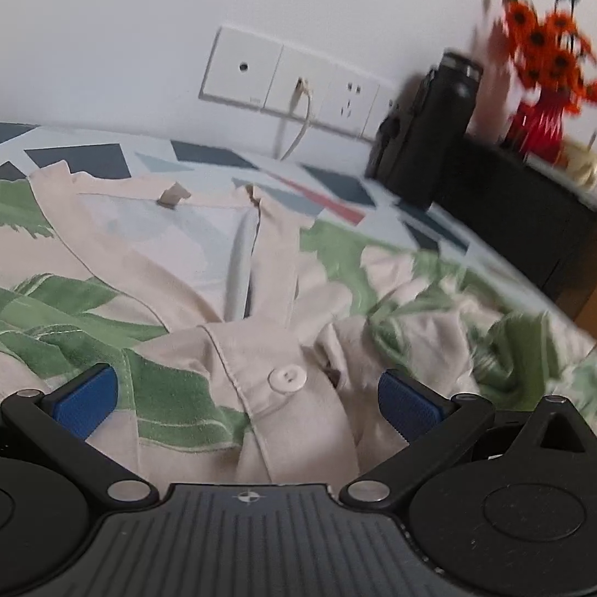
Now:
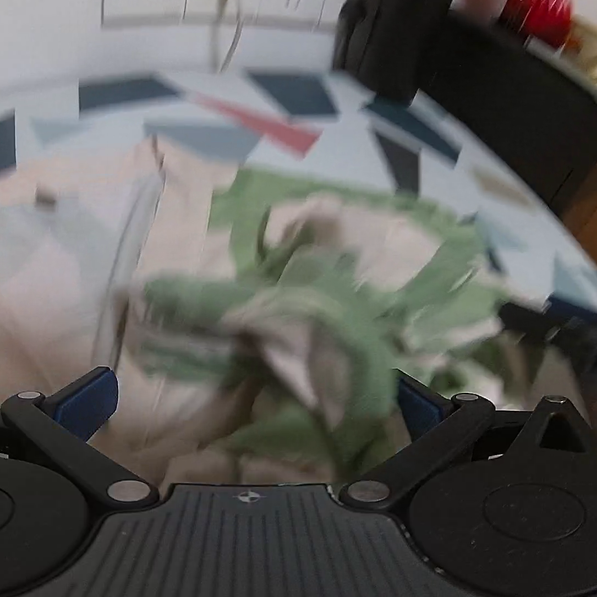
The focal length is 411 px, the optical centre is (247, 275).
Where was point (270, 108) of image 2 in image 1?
[324, 190]
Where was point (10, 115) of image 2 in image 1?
[115, 146]
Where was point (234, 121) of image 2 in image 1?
[300, 193]
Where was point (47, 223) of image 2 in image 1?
[170, 217]
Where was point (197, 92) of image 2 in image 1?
[266, 170]
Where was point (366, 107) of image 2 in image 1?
[395, 205]
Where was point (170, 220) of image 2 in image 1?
[270, 237]
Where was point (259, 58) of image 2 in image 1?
[311, 157]
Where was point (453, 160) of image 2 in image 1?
[464, 250]
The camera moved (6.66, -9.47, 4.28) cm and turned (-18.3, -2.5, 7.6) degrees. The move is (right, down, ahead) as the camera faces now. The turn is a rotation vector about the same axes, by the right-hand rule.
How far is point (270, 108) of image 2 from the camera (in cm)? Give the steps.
Match in image 1: (324, 190)
Lens distortion: too large to triangulate
Depth by eye: about 37.2 cm
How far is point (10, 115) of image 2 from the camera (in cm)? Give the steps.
Match in image 1: (115, 146)
Lens distortion: too large to triangulate
Depth by eye: about 30.4 cm
